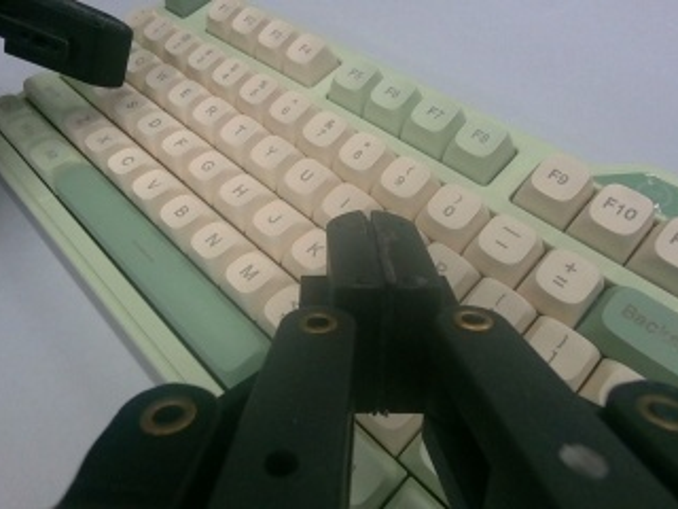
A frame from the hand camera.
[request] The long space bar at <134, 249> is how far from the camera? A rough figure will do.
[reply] Somewhere near 15 centimetres.
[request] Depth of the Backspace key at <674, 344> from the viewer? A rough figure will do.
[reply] That's 11 centimetres.
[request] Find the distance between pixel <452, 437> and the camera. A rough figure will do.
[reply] Pixel <452, 437> sits about 7 centimetres away.
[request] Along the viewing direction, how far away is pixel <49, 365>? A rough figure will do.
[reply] Its depth is about 16 centimetres.
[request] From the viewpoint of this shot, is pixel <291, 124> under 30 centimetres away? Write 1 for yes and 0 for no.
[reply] 1
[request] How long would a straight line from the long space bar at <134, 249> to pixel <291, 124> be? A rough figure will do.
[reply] Roughly 7 centimetres in a straight line.
